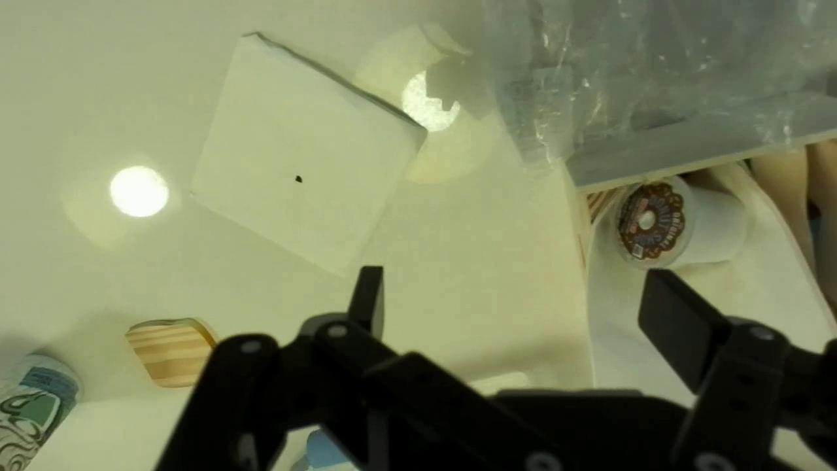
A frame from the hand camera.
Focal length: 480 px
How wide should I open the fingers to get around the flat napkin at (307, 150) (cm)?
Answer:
I'd put it at 12 centimetres.
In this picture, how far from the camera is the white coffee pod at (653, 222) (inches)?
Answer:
Looks like 9 inches.
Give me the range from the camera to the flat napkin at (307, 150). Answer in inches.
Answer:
About 12 inches from the camera.
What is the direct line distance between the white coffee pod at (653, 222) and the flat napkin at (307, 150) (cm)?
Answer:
Best guess: 20 centimetres.
